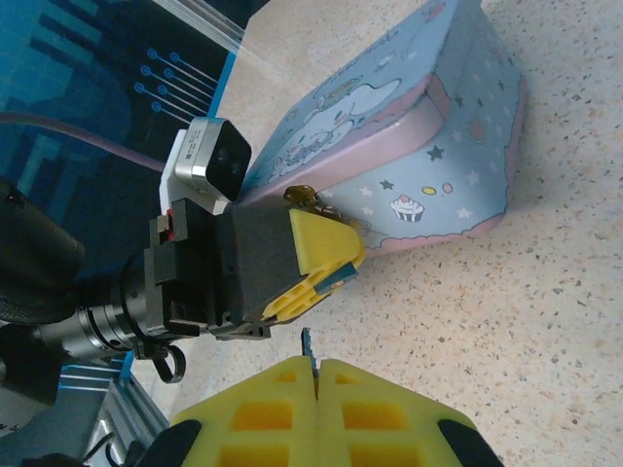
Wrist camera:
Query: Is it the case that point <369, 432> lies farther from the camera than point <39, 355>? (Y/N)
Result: N
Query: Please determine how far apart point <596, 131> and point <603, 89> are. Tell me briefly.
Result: 0.026 metres or so.
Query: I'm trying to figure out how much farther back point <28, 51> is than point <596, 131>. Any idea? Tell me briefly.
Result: Close to 0.414 metres.
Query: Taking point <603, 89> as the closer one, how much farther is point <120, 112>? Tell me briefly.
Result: My estimate is 0.494 metres.
